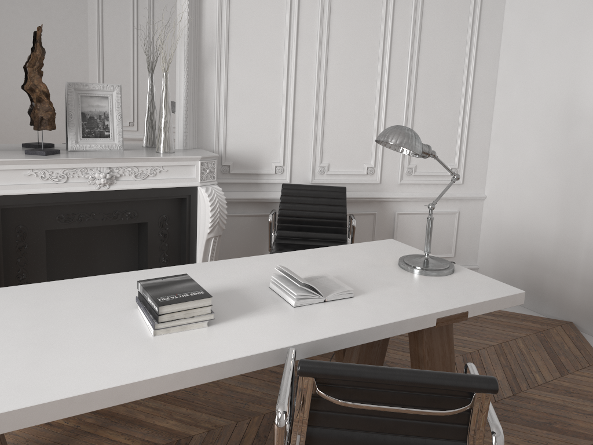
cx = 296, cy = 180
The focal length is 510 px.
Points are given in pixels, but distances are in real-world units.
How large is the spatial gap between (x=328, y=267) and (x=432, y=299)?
53 centimetres

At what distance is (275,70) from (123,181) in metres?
1.41

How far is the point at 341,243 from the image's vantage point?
3.69 m

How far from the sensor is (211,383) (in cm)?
277

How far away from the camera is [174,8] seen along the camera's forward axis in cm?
335

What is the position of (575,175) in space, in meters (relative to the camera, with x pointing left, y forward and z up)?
(-2.04, 3.74, 0.04)

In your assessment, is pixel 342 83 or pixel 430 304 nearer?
pixel 430 304

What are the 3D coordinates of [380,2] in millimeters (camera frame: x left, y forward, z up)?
(-647, 3933, 1369)

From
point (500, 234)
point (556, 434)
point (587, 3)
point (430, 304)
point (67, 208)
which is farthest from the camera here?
point (500, 234)

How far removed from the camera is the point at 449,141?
4.28 metres

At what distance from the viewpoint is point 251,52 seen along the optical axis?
3.75 metres

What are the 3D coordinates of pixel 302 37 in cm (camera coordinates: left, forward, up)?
(-5, 383, 107)

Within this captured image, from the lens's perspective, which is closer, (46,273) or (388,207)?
(46,273)

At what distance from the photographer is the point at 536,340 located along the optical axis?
3.48 m

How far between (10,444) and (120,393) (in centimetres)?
125

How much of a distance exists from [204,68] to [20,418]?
2.78 m

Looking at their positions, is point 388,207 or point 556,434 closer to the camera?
point 556,434

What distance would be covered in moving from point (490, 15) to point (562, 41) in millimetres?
632

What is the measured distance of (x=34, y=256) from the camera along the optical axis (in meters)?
3.06

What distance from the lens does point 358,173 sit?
4114 millimetres

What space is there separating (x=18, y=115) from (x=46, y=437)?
1849mm

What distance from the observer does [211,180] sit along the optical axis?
11.3ft

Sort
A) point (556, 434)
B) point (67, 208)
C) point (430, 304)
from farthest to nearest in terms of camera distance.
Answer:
1. point (67, 208)
2. point (556, 434)
3. point (430, 304)
